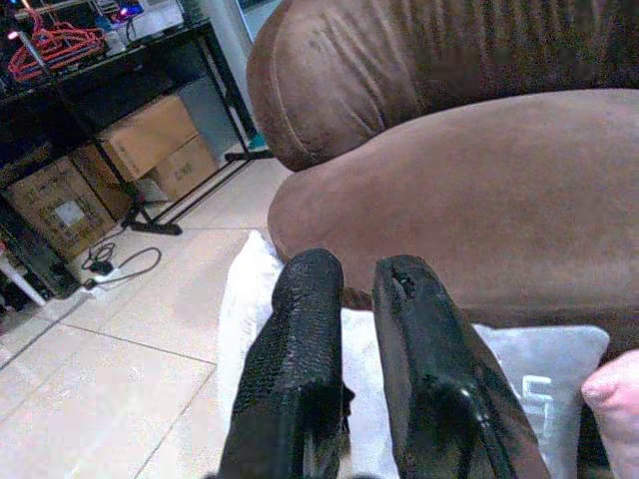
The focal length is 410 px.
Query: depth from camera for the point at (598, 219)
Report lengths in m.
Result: 0.403 m.
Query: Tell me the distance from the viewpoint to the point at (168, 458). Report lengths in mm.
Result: 819 mm.
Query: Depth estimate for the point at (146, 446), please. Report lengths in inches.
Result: 33.8 in.
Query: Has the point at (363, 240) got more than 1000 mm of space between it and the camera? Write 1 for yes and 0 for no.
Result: 0
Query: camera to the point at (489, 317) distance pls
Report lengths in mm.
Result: 420 mm.
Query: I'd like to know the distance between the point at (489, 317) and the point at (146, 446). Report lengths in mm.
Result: 789 mm.
